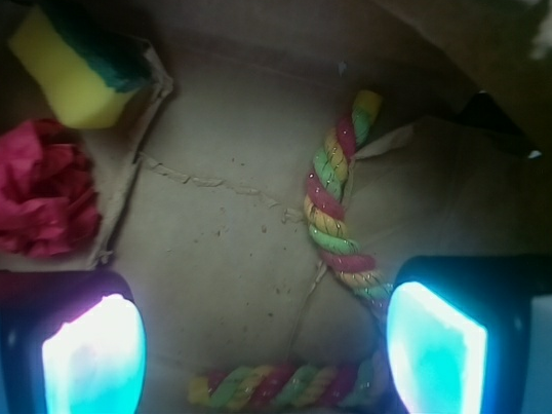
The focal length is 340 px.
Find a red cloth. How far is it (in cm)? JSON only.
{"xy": [32, 208], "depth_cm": 12.7}
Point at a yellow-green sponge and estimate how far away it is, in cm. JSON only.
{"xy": [88, 69], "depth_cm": 12.7}
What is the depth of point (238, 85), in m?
0.176
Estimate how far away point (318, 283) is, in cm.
17.3
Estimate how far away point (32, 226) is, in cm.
13.3
